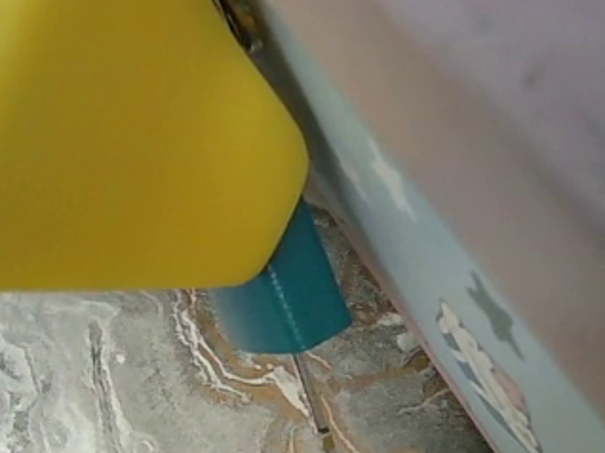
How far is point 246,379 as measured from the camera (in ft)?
0.418

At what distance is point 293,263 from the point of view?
0.073m

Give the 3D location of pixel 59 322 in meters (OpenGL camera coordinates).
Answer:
(-0.045, -0.018, -0.140)

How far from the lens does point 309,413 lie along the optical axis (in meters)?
0.123

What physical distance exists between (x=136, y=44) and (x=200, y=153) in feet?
0.035

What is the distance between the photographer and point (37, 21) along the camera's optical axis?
0.153 ft

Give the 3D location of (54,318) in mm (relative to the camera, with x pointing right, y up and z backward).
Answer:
(-46, -17, -141)

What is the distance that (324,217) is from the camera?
0.134m

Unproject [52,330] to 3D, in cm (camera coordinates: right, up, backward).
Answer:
(-4.6, -1.9, -14.0)

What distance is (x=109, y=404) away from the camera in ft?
0.433

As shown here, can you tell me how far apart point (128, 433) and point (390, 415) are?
0.150 ft

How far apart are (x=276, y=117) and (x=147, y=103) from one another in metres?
0.016

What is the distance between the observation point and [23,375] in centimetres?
13.8

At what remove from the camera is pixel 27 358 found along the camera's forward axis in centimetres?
13.9

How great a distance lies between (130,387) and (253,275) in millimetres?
71

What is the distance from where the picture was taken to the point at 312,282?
0.074 meters
